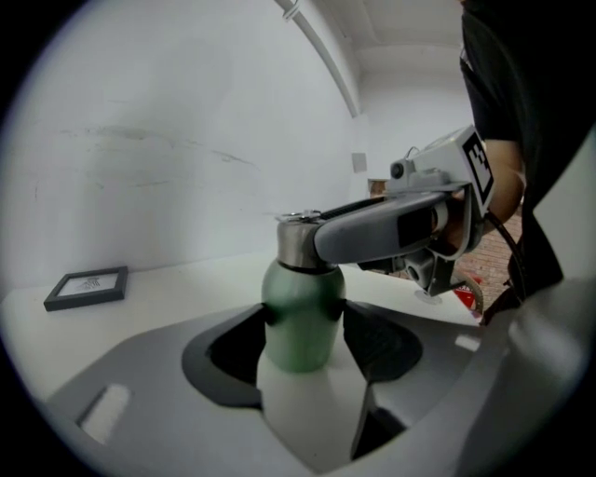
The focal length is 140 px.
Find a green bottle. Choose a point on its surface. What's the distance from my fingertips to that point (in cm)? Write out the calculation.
Where the fingertips would meet: at (309, 301), depth ≈ 11.0 cm
Green bottle: at (303, 289), depth ≈ 9.4 cm
Forward = object depth - fingertip depth = 9.4 - 11.0 = -1.6 cm
Right of the fingertips ≈ -0.6 cm
Down from the fingertips ≈ -1.7 cm
Distance = sqrt(forward^2 + right^2 + down^2) = sqrt((-1.6)^2 + (-0.6)^2 + (-1.7)^2) = 2.4 cm
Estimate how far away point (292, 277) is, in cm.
9.7
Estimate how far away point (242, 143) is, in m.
0.357
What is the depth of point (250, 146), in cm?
38.4
